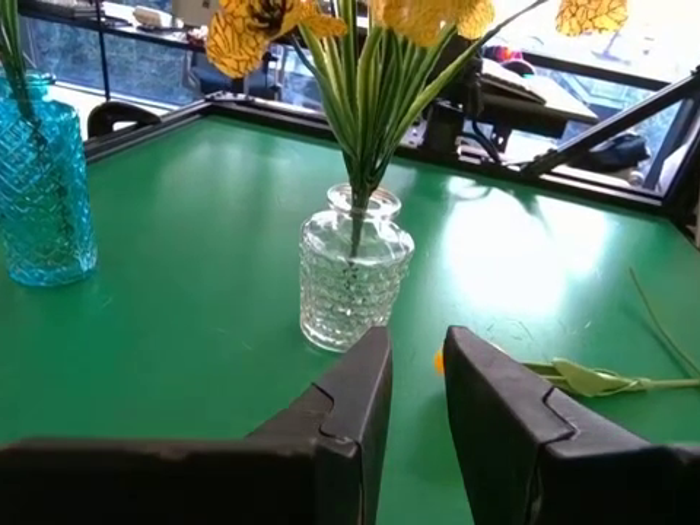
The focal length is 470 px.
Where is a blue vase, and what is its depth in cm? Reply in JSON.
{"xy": [25, 124], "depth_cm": 27.9}
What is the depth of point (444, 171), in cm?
72.3
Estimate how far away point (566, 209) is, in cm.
67.1
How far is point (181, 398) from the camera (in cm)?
26.8
